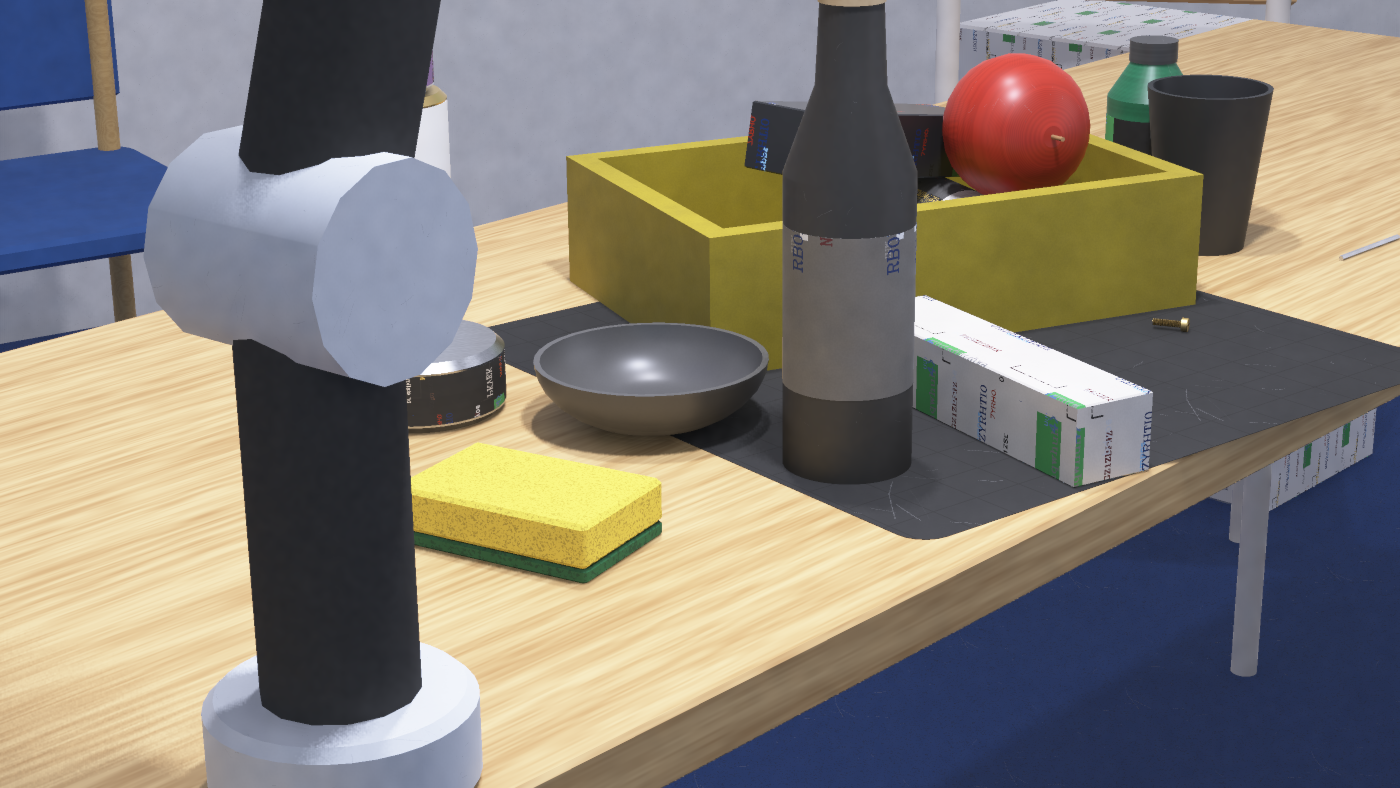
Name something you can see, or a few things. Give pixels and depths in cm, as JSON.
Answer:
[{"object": "cup", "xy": [1213, 146], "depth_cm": 137.5}, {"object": "sponge", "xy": [534, 511], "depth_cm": 95.8}]

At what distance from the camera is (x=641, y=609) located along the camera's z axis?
92.7 cm

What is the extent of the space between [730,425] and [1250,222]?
1.639ft

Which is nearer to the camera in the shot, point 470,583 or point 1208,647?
point 470,583

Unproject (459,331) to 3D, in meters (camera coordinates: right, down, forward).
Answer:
(-0.120, -0.031, 1.161)

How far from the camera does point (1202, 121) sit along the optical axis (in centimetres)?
136.9

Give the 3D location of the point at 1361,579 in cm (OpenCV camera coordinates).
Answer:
(79.0, 22.1, 277.7)

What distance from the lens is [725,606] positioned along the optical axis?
0.929 metres

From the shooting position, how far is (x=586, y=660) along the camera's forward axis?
88.3 cm

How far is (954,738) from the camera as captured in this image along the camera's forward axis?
240.4cm

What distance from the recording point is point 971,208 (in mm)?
1229

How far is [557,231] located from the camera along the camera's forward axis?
147.4 cm

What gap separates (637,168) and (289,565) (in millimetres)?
641

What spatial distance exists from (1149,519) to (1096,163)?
1.128ft

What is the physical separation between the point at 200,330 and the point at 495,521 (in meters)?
0.248

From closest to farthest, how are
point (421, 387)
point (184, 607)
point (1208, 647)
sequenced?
1. point (184, 607)
2. point (421, 387)
3. point (1208, 647)

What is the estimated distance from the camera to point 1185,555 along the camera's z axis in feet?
9.352
